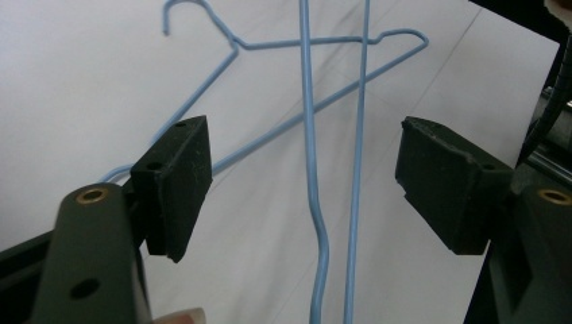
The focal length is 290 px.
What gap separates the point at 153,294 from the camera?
0.19 metres

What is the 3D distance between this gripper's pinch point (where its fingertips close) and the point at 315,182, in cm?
13.1

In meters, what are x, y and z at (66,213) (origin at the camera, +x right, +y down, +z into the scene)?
(-0.051, 0.012, 0.067)

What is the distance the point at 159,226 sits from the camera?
79 millimetres

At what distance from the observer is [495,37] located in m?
0.37

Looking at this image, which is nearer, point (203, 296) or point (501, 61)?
point (203, 296)

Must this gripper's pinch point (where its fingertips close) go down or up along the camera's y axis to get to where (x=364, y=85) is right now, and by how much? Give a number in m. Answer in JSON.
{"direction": "up", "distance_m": 0.073}

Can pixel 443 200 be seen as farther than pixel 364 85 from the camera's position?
No

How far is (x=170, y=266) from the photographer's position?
19.6 cm

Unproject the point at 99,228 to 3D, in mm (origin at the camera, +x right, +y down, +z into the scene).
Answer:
(-40, 14, 62)

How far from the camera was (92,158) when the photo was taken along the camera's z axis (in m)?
0.22

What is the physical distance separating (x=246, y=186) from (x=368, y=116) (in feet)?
0.45

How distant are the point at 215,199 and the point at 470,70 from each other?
12.45 inches

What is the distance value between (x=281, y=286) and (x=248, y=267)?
2.6cm

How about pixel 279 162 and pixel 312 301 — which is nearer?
pixel 312 301

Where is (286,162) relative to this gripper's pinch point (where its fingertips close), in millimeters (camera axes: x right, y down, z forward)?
(-4, 5, 138)

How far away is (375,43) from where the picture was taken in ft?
1.08

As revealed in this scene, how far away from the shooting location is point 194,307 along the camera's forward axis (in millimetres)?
186

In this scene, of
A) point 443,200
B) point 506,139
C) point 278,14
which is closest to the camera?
point 443,200

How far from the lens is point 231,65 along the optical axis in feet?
0.94

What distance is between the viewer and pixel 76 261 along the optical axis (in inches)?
2.15

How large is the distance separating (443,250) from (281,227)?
0.13 metres

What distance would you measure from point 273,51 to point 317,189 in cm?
15.7

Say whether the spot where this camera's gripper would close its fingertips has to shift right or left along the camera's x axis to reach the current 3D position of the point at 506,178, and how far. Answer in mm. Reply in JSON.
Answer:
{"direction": "right", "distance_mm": 53}

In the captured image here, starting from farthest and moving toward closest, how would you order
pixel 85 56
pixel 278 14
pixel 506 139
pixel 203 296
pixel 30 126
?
pixel 278 14
pixel 506 139
pixel 85 56
pixel 30 126
pixel 203 296

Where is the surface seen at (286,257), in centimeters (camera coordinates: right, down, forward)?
(0.0, 6.8, 21.0)

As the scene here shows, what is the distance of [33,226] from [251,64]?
21.7cm
